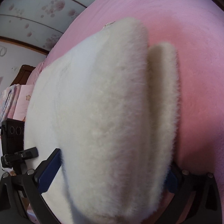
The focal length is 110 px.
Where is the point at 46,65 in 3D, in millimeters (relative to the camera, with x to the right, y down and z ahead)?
(-741, -557, 963)

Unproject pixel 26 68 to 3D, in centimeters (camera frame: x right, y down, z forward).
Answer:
(-154.6, -83.1, 132.8)

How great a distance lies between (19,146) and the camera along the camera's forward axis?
0.525 ft

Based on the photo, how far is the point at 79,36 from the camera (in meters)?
0.293

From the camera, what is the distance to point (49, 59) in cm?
97.2

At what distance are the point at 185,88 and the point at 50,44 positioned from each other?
260.8 cm

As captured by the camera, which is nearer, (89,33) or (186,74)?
(186,74)

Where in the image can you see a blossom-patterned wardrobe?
[35, 22]

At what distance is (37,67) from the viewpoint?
1.218 metres

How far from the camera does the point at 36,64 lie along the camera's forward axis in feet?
5.375

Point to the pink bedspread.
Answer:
(210, 77)

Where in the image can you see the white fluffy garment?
(100, 121)

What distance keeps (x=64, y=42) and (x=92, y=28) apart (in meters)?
0.440

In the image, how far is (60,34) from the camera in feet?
4.941

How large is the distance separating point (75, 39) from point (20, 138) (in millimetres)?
389

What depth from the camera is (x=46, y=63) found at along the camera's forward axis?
1039mm

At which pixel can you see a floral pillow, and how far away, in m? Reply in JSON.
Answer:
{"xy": [21, 100], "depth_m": 0.780}

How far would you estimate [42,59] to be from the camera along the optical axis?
69.37 inches

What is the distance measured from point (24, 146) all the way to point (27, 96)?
97.3 centimetres
